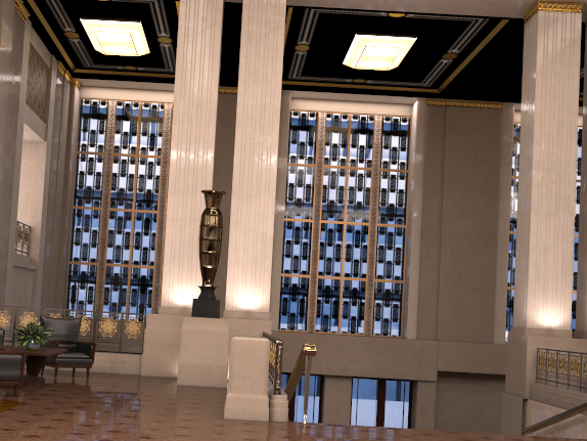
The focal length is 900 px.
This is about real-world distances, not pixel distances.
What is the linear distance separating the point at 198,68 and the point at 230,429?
7883 millimetres

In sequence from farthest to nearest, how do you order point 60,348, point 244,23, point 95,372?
point 244,23
point 95,372
point 60,348

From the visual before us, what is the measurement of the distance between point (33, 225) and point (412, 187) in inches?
347

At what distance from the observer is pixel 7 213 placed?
1589 centimetres

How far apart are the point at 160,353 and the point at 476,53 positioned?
29.8ft

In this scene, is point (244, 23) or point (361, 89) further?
point (361, 89)

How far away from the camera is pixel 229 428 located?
808cm

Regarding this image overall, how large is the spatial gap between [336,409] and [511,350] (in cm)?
667

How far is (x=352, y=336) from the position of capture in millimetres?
20633

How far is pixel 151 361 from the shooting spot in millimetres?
13697

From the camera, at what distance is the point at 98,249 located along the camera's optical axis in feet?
70.1

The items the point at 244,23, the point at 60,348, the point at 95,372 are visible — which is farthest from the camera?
the point at 244,23

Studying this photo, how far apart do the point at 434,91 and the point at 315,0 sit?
6.79 m

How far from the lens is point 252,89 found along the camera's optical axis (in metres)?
14.6

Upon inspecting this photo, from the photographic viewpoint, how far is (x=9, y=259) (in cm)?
1623

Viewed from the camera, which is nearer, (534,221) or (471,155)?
(534,221)

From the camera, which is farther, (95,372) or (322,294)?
(322,294)

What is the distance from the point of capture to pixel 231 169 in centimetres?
2115

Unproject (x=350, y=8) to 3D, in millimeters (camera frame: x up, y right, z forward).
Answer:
(3610, 955, 15687)

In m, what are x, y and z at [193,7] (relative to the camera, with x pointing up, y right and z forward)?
(3.43, -1.62, 14.63)

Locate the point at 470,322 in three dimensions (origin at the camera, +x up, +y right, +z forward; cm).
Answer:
(-238, 409, 2118)

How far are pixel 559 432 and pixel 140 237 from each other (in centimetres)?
1178

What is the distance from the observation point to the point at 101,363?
13.8 meters
